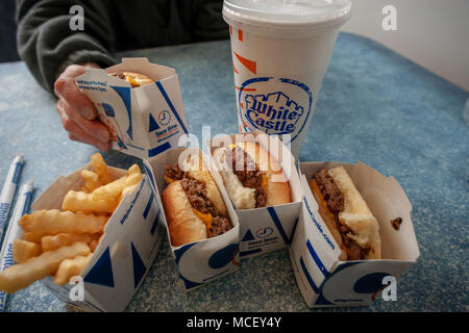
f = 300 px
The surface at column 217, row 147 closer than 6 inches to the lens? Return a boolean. false
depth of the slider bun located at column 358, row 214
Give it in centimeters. It's about 18.5 centimeters away.
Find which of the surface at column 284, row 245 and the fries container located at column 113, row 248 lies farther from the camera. The surface at column 284, row 245 lies farther out.
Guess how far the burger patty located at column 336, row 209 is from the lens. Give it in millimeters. Looks like 198 millimeters.
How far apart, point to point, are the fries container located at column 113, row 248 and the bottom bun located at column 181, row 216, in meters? The distance is about 0.043 meters.
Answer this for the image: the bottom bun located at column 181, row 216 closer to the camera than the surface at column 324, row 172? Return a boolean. true
